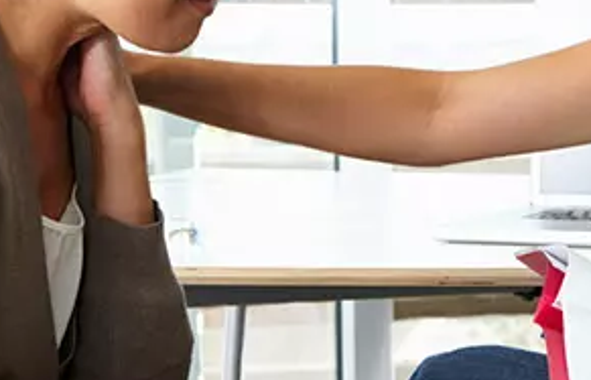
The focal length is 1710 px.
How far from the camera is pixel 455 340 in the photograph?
11.6 feet

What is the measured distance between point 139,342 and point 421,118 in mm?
421

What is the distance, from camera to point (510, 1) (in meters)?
3.17

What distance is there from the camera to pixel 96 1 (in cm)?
131

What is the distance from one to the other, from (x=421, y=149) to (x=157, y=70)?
10.7 inches

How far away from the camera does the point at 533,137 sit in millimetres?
1635

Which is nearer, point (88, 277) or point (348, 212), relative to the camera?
point (88, 277)

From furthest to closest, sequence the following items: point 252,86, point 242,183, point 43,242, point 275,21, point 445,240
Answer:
point 275,21 > point 242,183 > point 445,240 > point 252,86 > point 43,242

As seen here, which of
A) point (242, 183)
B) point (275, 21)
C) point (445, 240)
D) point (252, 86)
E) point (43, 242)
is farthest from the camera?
point (275, 21)

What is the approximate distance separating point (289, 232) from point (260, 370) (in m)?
1.40

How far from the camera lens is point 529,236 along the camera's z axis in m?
1.94

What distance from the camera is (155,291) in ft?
4.51

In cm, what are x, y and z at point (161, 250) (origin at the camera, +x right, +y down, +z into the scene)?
(-11, 5, 139)

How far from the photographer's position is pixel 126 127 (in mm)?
1375

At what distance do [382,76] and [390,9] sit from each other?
4.93 feet

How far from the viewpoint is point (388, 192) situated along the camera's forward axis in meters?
2.45

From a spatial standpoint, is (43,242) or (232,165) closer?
(43,242)

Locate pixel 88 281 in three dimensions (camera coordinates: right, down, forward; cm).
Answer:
(-16, 7, 137)

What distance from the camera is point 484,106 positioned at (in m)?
1.64

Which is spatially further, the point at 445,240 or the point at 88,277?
the point at 445,240

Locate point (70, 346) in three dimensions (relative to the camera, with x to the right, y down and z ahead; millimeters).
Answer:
(-181, 125, 1390)

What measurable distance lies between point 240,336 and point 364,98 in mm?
1168

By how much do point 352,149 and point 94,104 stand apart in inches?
14.1
